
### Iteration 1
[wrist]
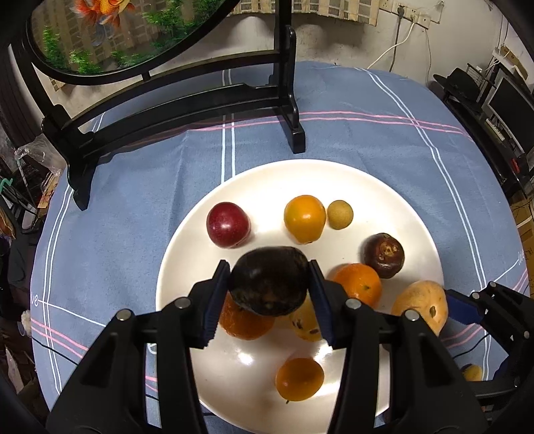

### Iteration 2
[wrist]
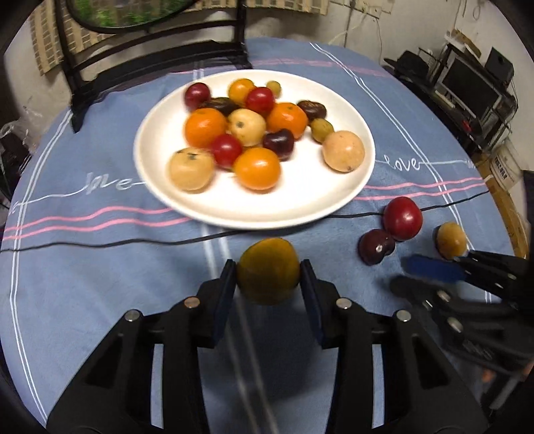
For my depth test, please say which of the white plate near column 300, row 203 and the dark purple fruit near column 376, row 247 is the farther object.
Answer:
The white plate.
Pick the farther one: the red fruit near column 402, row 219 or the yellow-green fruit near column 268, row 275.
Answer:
The red fruit.
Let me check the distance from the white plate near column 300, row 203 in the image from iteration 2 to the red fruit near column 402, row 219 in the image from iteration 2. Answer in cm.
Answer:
9.5cm.
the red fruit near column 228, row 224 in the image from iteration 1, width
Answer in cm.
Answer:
3.8cm.
